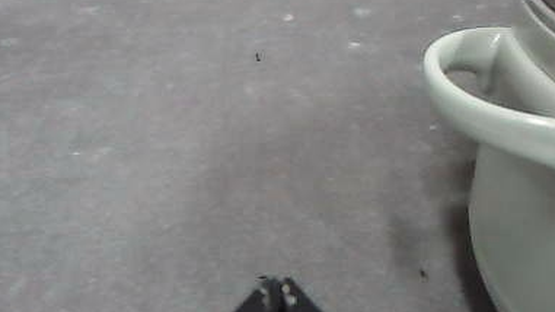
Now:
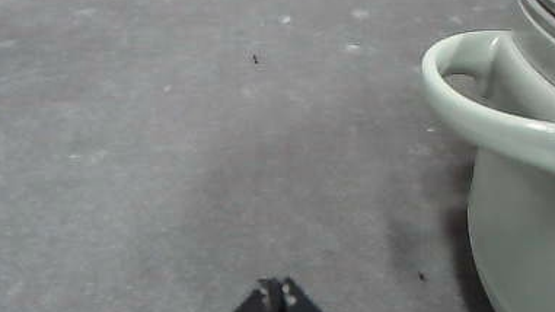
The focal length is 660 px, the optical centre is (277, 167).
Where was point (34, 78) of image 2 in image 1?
[36, 75]
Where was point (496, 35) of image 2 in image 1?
[497, 32]
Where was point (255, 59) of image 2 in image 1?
[257, 56]
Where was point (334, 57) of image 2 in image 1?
[336, 55]
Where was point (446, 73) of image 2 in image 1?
[448, 70]
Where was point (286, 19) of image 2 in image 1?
[288, 17]
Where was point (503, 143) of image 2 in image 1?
[504, 139]
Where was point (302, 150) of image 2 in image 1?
[304, 148]
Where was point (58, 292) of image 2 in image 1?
[61, 288]
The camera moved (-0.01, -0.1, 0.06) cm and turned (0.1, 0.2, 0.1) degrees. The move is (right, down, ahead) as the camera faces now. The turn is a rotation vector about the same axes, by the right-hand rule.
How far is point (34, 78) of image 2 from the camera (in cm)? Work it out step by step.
Same point in image 1: (36, 75)
Lens distortion: small
Without the rotation = (36, 75) rotated by (-0.1, -0.2, -0.1) degrees = (33, 76)
Disparity in y = 76 - 78 = -2 px, too small to triangulate
Depth by eye: about 50.1 cm
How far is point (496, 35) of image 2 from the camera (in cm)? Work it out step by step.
Same point in image 1: (497, 32)
Lens distortion: small
Without the rotation = (497, 32) rotated by (-0.1, -0.2, -0.1) degrees = (494, 33)
Disparity in x = 494 - 496 = -2 px, too small to triangulate
Depth by eye: about 22.1 cm
